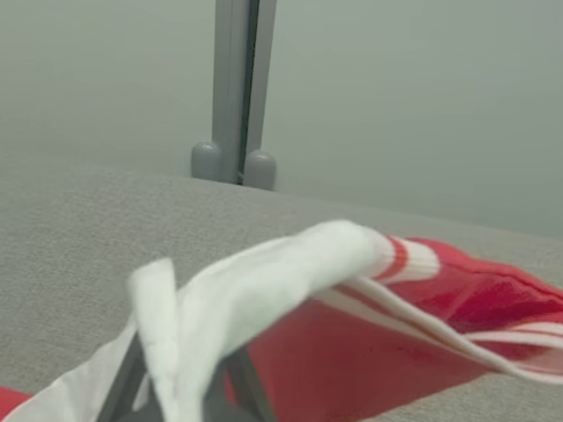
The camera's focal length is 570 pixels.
What distance separates the cloth located at (233,293) from the camera, in centimeters? Answer: 9.1 cm
Range to the spot at pixel (246,215), in centimeters? Answer: 39.3 cm
Of the spot at pixel (391,87) and the spot at pixel (25,211), which lies nearer to the camera? Answer: the spot at pixel (25,211)
Distance between the spot at pixel (246,215) and the cloth located at (233,293) please
Give it in centimeters. Answer: 30.3 cm
